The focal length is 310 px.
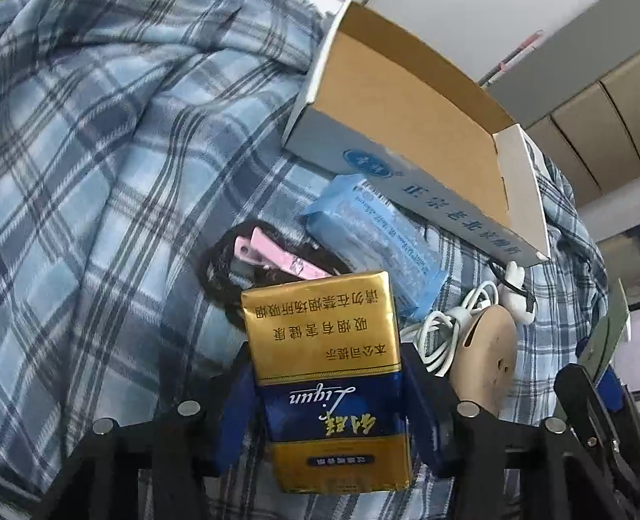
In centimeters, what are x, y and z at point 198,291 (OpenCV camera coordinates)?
(-5.2, 1.3, 12.5)

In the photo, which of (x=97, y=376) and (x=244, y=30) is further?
(x=244, y=30)

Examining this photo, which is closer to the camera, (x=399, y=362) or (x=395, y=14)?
(x=399, y=362)

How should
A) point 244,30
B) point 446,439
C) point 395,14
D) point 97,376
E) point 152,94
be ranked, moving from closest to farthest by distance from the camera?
point 446,439 → point 97,376 → point 152,94 → point 244,30 → point 395,14

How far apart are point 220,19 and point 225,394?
0.218 metres

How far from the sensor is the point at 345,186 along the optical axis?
0.163 metres

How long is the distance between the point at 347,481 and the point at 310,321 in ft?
0.215

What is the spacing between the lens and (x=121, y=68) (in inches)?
4.81

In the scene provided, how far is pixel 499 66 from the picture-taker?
0.796 metres

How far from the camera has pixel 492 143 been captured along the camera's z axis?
315 mm

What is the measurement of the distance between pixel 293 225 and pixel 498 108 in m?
0.292

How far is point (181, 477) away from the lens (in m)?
0.050

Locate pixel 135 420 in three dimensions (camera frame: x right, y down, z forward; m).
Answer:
(-0.078, 0.067, 0.100)

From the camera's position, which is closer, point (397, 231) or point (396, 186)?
point (397, 231)

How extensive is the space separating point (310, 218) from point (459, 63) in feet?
4.732

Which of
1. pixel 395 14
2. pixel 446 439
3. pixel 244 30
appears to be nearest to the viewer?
pixel 446 439

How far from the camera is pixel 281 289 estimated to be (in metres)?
0.106

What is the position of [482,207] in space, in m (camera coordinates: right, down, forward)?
(0.151, -0.050, 0.257)

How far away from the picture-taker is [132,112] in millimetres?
124

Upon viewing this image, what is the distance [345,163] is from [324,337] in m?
0.108

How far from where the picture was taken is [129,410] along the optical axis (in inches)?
3.97

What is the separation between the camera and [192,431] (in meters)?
0.067

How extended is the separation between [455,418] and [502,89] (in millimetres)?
1491
